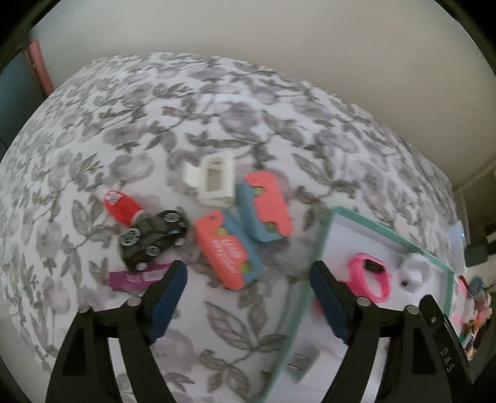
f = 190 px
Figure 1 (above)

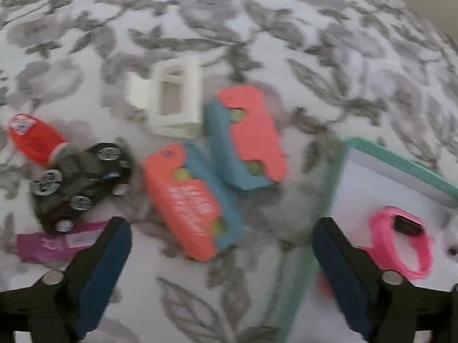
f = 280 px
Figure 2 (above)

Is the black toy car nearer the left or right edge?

left

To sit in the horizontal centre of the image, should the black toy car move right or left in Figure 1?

right

